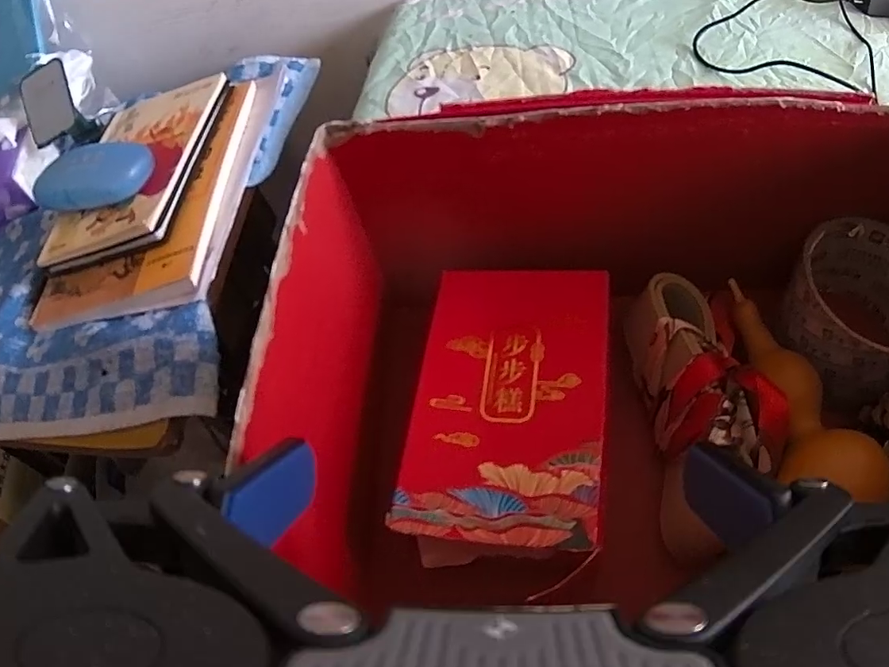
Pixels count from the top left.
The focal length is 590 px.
> Give your best guess for how wide the red gift carton located at (502, 456) is. Give it in centimetres. No need to be exact.
about 8 cm
> How far apart, point to point, are the blue checked cloth located at (12, 382) and the orange gourd located at (845, 456)? Give it in centimetres. No need to be exact.
about 55 cm
> Which has more distance from the camera: the orange gourd located at (845, 456) or the blue checked cloth located at (12, 382)?
the blue checked cloth
> Need depth of the red gift carton located at (502, 456) from the camera. Give it in centimetres. No need to be exact.
about 23 cm
